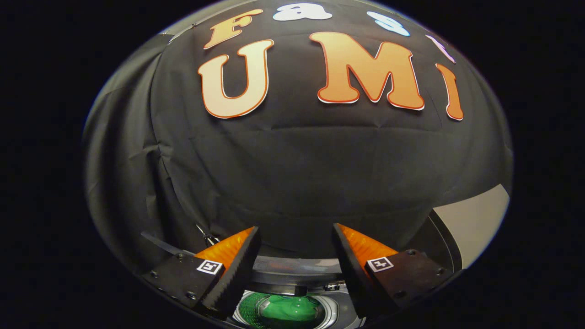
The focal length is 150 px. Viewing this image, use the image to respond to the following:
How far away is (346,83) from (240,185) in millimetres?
541

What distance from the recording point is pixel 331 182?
0.461m

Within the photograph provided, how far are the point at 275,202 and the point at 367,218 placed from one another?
1.191ft

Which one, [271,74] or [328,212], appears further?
[328,212]

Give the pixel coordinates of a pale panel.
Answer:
[475,219]

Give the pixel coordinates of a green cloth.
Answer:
(287, 308)

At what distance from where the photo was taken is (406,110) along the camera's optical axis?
329 mm

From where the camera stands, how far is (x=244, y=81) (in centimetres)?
38.4

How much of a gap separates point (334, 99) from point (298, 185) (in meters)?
0.330

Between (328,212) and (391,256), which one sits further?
(328,212)

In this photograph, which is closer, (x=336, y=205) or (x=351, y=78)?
(x=351, y=78)

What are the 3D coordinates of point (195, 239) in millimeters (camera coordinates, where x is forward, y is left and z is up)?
(589, 563, -487)

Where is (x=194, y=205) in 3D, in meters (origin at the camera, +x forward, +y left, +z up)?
(0.579, 0.483, -0.229)

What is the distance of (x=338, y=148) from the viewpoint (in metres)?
0.422

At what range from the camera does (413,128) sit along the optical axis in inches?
13.60

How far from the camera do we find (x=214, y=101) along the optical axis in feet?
1.389

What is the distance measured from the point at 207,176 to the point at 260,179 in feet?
0.883

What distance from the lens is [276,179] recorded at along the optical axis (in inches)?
19.48

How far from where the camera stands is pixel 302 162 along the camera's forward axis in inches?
17.98
